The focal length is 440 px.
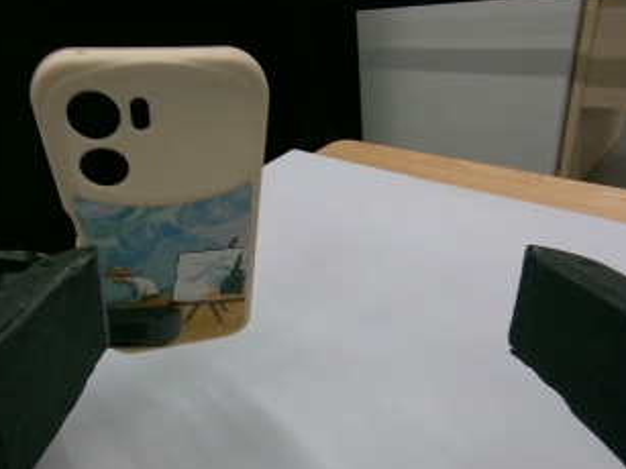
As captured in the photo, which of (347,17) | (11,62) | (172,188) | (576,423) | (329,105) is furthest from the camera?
(329,105)

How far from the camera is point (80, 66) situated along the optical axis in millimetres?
134

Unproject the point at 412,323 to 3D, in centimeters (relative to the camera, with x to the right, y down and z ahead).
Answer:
(7.2, 6.4, 33.0)

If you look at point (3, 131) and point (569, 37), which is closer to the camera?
point (3, 131)

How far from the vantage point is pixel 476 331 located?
315 millimetres

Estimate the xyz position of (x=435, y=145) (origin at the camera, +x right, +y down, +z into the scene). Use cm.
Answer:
(45.4, -33.3, 171.4)

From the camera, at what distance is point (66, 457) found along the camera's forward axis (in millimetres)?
268

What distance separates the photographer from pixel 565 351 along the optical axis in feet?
0.278

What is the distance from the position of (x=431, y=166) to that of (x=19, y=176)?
98.2 cm

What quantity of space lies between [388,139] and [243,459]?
1708 millimetres

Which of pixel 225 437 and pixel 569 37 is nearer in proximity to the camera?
pixel 225 437

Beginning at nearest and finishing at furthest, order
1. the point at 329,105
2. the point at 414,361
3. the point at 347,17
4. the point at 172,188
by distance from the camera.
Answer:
1. the point at 172,188
2. the point at 414,361
3. the point at 347,17
4. the point at 329,105

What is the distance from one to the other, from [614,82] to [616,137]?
626 millimetres

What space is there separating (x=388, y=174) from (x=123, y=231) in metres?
0.392

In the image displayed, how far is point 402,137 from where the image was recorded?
1793 mm

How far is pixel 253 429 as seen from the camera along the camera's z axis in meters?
0.271

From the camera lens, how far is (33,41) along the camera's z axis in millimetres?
982

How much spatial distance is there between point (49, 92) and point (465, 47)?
1.536 meters

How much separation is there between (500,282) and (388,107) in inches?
59.58

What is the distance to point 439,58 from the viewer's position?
5.009 feet

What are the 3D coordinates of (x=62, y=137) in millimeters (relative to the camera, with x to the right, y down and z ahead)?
(-88, -34, 146)

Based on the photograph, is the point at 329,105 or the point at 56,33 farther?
the point at 329,105

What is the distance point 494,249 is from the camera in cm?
38.7
